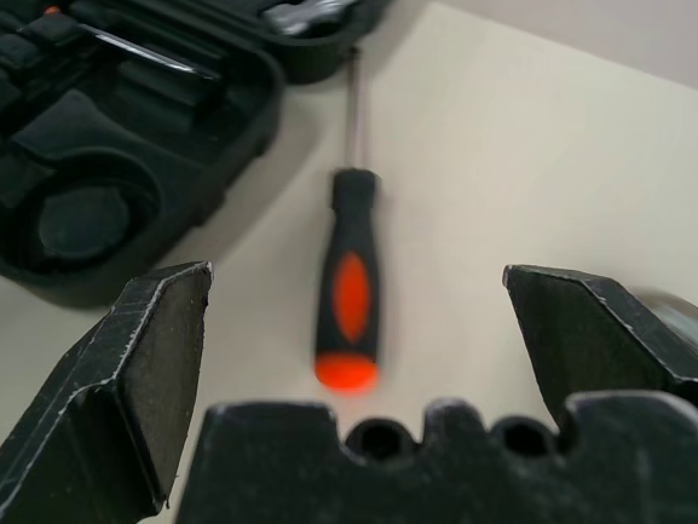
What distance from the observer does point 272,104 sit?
0.20 m

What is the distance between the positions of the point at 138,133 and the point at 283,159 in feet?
0.21

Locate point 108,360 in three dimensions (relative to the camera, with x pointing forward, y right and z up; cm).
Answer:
(6.0, -3.1, -1.3)

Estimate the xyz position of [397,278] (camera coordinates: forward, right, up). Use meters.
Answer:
(0.185, 0.018, -0.006)

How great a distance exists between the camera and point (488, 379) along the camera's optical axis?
169mm

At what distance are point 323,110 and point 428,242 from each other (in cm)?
8.4

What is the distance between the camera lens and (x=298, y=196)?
200 millimetres

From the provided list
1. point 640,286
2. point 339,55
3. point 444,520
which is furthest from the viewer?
point 339,55

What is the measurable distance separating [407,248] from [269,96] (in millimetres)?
92

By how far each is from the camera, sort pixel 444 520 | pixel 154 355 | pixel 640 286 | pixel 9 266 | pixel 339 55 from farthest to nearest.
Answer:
1. pixel 339 55
2. pixel 640 286
3. pixel 9 266
4. pixel 154 355
5. pixel 444 520

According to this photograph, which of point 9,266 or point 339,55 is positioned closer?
point 9,266

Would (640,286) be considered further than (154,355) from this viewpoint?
Yes

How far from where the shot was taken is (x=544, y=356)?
0.09 metres

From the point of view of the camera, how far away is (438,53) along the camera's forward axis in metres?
0.24

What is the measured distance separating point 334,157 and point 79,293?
0.379 ft

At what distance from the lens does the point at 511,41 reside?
9.88 inches

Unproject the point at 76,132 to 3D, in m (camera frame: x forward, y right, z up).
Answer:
(0.184, -0.108, 0.051)

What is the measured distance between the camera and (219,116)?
0.721 feet

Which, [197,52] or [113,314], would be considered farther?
[197,52]

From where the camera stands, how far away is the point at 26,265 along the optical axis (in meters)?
0.16

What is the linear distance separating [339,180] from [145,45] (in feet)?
0.39

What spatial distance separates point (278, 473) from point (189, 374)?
0.04m

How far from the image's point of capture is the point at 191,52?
21.8 cm
